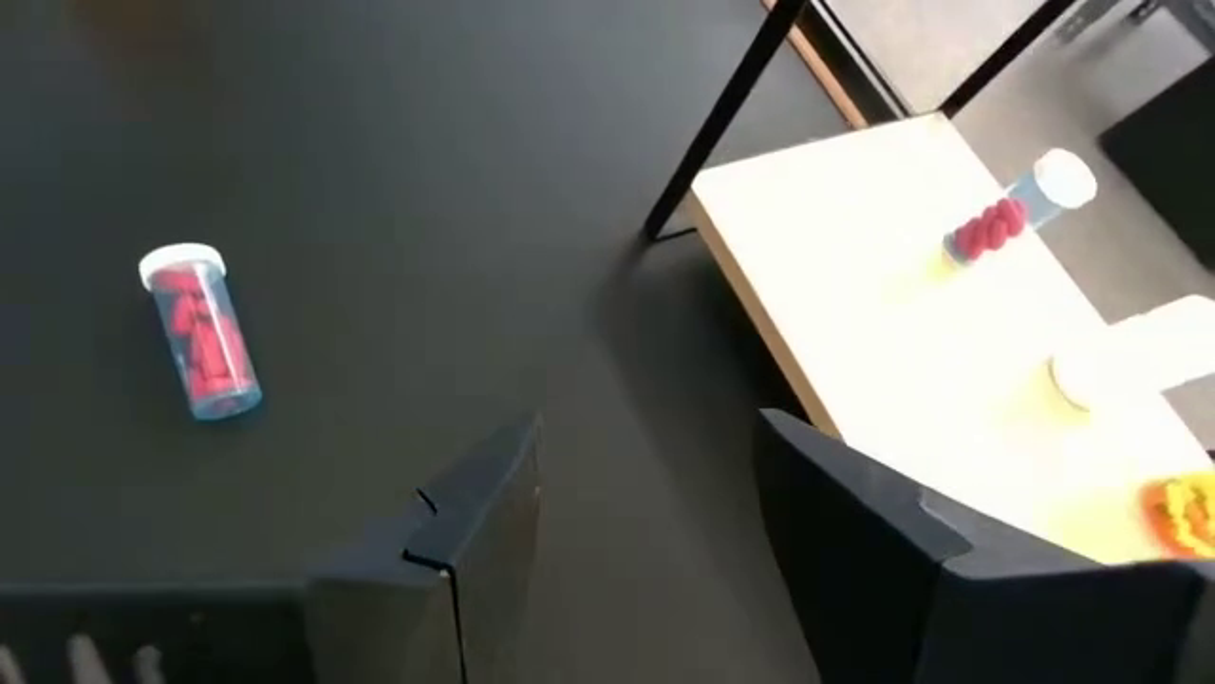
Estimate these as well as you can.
<question>If a laser pointer held at the red-pill bottle at (183, 268) put its dot on the cap at (1065, 177), in which direction across the image was it shining, left or right?</question>
<answer>Right</answer>
<question>Which vertical edge of the picture, right or left, is furthest from the cap at (1065, 177)?</question>
<answer>Left</answer>
